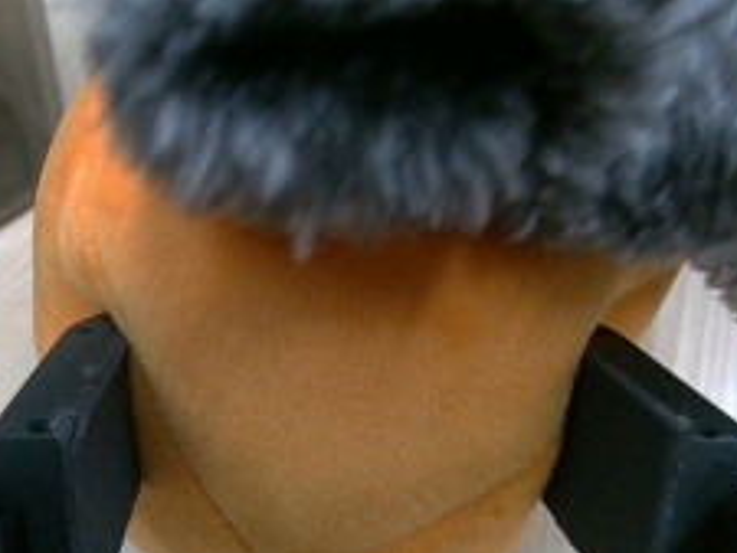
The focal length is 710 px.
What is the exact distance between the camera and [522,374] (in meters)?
0.083

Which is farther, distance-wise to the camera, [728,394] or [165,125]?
[728,394]

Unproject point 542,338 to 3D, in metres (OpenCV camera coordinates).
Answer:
(0.019, 0.007, 0.083)

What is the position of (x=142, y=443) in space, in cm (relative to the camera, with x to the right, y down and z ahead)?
(-2.9, 2.1, 8.7)

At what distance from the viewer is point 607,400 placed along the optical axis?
86 millimetres

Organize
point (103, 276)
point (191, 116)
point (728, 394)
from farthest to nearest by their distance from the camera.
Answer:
point (728, 394)
point (103, 276)
point (191, 116)

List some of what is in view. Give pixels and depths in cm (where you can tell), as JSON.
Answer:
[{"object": "grey fuzzy cloth", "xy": [565, 67]}, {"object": "orange soft toy", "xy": [316, 410], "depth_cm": 7.9}]

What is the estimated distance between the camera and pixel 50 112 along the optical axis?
23.0 centimetres

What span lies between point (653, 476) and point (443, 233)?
0.033 m

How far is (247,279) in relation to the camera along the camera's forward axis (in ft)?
0.252

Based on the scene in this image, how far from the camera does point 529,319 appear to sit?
8.2 centimetres

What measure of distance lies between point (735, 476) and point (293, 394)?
0.045 meters

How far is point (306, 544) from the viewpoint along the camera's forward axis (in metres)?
0.082

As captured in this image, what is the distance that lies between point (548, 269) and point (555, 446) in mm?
25

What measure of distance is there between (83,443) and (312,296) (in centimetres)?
2.8

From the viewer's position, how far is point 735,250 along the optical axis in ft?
0.238

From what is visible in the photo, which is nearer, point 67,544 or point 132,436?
point 67,544

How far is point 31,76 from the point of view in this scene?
0.220 meters
